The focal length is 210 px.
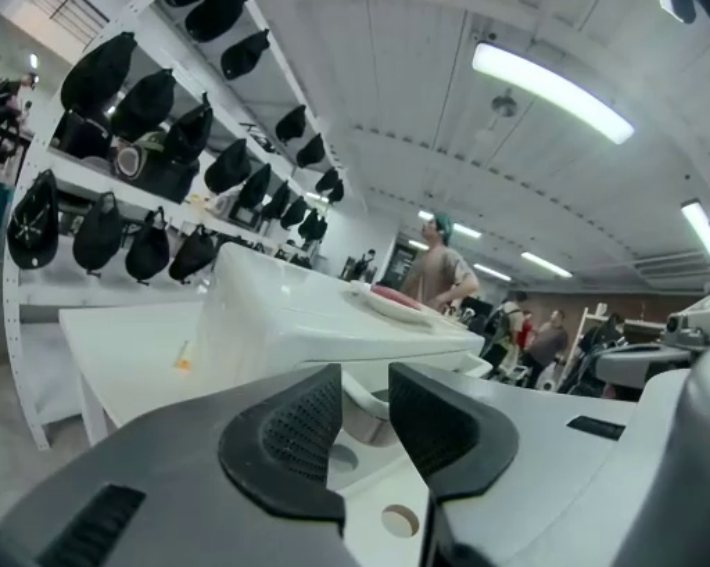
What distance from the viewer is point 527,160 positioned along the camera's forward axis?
173.7cm

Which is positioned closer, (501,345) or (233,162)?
(233,162)

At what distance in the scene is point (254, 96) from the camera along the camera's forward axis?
100.3 cm

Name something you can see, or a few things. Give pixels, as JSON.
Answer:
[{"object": "door handle", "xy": [362, 406]}, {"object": "white toaster oven", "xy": [287, 318]}]

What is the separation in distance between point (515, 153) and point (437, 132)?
37.65 inches

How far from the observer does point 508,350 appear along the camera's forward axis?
2.725 meters

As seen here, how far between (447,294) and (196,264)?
1381 millimetres

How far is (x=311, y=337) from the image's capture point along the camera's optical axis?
0.115m

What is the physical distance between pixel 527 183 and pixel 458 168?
98.8 cm

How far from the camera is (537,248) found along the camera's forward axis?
3674 mm

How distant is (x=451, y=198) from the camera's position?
11.378 feet

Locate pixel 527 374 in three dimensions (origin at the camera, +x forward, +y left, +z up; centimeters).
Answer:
(281.6, -286.1, -161.7)

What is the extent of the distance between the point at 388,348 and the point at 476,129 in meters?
2.656

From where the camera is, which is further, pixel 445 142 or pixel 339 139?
pixel 339 139

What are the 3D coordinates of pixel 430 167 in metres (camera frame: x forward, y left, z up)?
(2.587, -1.072, 1.636)

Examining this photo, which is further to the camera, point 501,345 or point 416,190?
point 416,190

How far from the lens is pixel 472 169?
237.6 centimetres

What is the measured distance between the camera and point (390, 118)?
2125 mm
